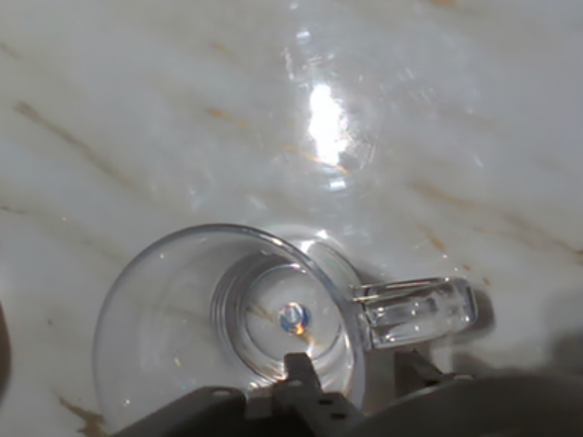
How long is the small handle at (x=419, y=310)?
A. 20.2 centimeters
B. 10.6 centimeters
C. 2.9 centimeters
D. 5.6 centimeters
D
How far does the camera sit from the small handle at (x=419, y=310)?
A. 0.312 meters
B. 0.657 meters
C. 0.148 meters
A
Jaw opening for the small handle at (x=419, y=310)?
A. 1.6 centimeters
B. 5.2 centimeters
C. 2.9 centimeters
C
